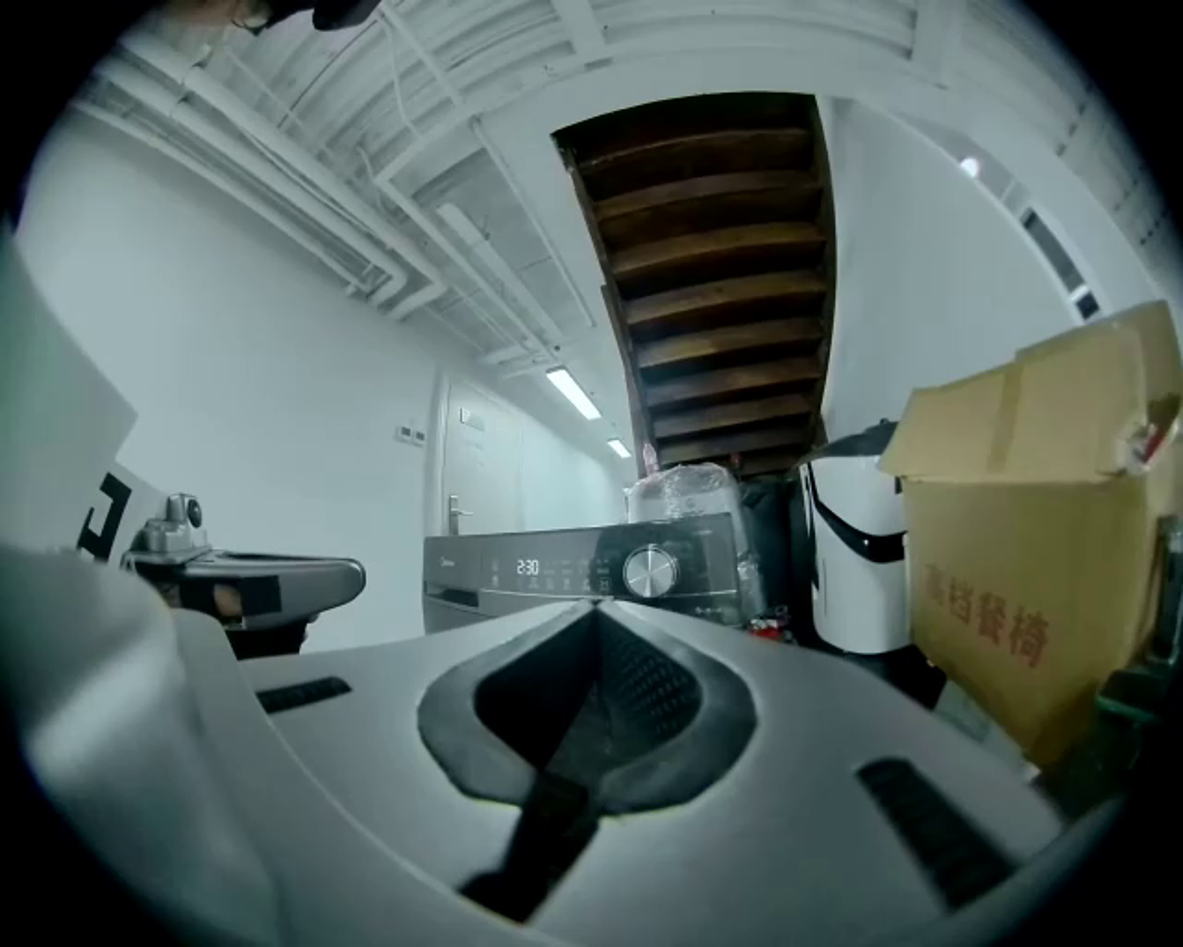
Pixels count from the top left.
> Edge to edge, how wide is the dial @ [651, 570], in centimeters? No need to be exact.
Somewhere near 6 centimeters.
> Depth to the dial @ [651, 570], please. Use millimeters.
About 310 millimeters from the camera.
